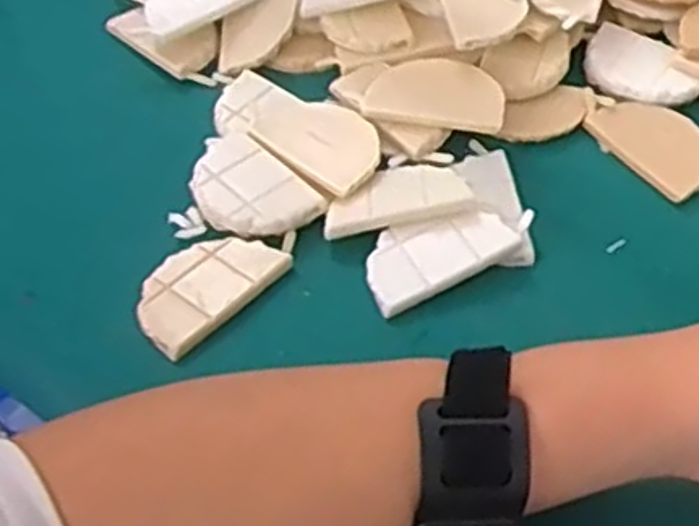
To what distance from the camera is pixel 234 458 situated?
0.316 metres

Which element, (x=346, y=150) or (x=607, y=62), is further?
(x=607, y=62)

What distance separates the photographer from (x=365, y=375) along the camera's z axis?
1.068 feet

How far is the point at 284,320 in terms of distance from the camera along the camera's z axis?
424 mm

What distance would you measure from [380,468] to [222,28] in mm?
308

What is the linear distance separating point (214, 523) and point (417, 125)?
23.5cm

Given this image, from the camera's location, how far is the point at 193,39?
0.529 meters

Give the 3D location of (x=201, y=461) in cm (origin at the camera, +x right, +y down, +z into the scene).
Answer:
(-4.8, 6.5, 31.8)

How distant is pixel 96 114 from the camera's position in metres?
0.592

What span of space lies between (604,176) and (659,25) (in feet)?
0.384

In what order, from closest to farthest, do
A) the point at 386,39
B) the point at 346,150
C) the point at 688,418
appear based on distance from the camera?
the point at 688,418 → the point at 346,150 → the point at 386,39

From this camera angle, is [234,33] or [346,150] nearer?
[346,150]

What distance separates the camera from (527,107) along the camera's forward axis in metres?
0.479

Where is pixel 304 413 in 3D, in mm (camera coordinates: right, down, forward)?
(-15, 49, 317)

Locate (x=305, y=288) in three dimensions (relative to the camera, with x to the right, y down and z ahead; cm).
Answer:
(-1.9, 1.1, 42.8)

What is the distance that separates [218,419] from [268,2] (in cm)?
28.2

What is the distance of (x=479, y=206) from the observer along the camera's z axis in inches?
17.46

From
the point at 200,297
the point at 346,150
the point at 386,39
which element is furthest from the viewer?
the point at 386,39

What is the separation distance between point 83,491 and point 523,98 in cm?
29.0

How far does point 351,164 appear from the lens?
0.454 meters

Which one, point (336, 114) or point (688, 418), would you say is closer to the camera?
point (688, 418)

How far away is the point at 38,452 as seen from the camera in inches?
12.74

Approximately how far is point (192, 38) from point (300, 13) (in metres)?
0.059
